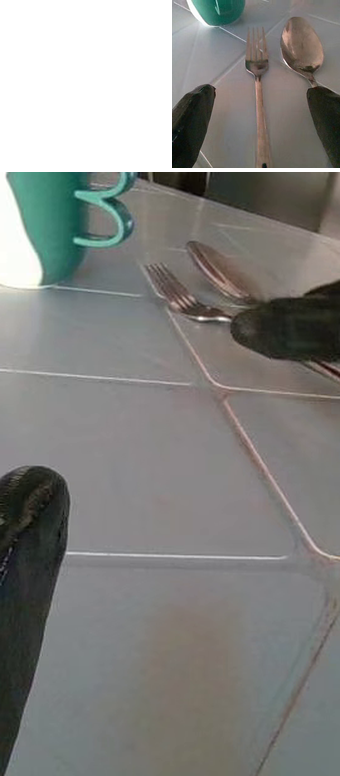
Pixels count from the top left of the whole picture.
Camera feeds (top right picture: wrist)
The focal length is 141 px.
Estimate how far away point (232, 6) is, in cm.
16.0
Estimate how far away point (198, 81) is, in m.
0.13
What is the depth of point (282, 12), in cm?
21.3
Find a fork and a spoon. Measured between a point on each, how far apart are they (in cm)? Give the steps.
Fork: pixel (256, 66), depth ≈ 14.0 cm
Spoon: pixel (302, 45), depth ≈ 13.3 cm
Gap across the image ≈ 4.7 cm
Depth gap = 14.0 − 13.3 = 0.7 cm
Distance = √(gap across the image² + depth gap²) = √(4.7² + 0.7²) = 4.8 cm
